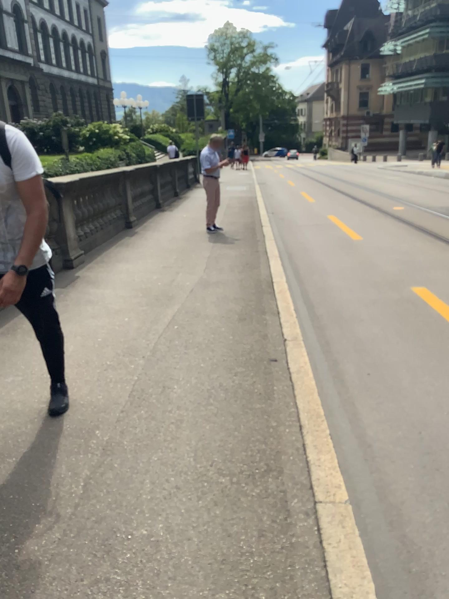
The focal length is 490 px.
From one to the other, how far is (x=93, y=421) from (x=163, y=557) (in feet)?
3.38

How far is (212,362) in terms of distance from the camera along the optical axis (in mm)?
3363

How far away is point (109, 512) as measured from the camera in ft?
6.56

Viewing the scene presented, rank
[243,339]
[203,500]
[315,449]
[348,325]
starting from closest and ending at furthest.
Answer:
1. [203,500]
2. [315,449]
3. [243,339]
4. [348,325]

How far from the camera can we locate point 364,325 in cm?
420

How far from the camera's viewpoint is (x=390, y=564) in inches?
73.1

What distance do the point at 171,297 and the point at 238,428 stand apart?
233 cm

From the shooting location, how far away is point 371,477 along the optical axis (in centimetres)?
233

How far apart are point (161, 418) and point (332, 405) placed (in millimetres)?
1043

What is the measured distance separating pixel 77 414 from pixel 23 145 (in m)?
1.43

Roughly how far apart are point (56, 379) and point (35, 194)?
1045 millimetres

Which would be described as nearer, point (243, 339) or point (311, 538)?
point (311, 538)

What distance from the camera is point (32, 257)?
2.37 m

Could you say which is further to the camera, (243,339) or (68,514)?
(243,339)

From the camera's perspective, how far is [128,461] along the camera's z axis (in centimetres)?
232

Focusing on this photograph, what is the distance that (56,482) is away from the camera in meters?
2.18

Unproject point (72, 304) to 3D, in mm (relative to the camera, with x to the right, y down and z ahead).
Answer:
(-1408, 105, 4594)

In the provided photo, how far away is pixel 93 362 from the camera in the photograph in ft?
11.0

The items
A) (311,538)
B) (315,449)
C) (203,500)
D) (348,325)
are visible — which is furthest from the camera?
(348,325)

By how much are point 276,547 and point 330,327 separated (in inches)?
102

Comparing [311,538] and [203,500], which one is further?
[203,500]

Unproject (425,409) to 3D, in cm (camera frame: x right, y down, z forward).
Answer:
(119, 68, 289)

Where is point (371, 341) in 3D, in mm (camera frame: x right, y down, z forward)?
(1165, 382, 3873)
